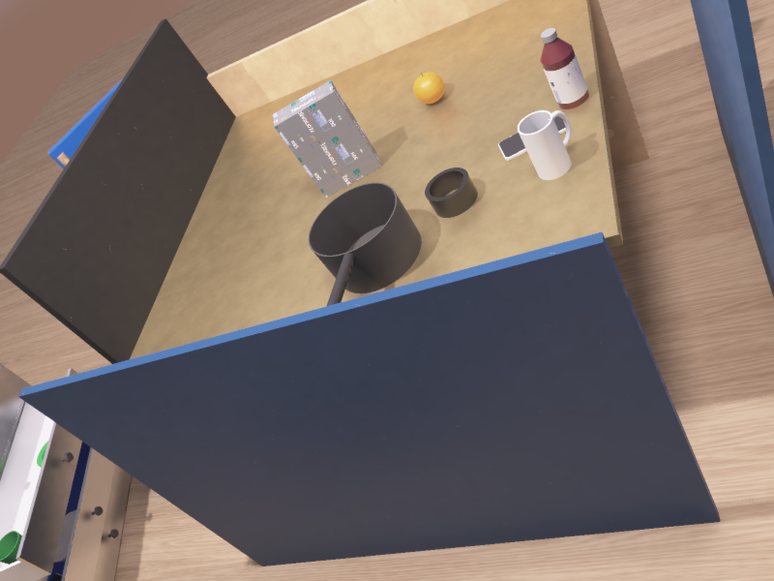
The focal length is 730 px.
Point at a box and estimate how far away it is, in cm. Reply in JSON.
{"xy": [327, 139], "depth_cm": 166.1}
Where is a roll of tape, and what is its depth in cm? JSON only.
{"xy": [448, 185], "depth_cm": 152.0}
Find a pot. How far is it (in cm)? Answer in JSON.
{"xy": [357, 228], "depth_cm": 155.9}
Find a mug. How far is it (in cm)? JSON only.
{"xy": [546, 143], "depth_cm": 134.1}
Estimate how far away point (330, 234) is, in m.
1.524
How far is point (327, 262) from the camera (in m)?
1.410
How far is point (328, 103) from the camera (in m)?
1.605
